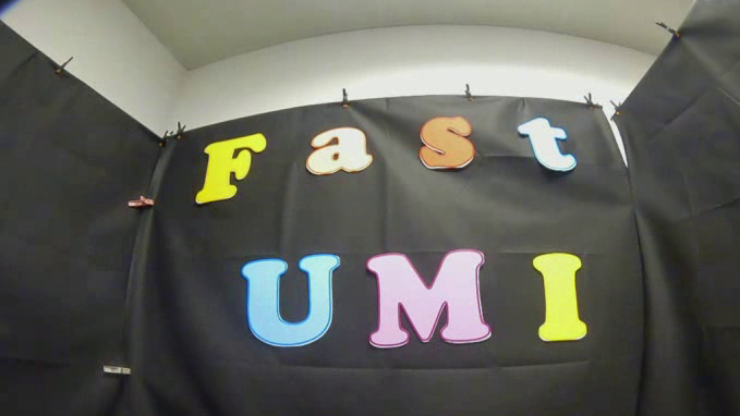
the point at 134,240 range from camera - 126.1 cm
estimated depth of the point at 214,262 - 118.3 cm
line length the point at 452,117 to the point at 292,393 - 136.5 cm
closest to lens, the point at 496,382 or the point at 452,117 - The point at 496,382
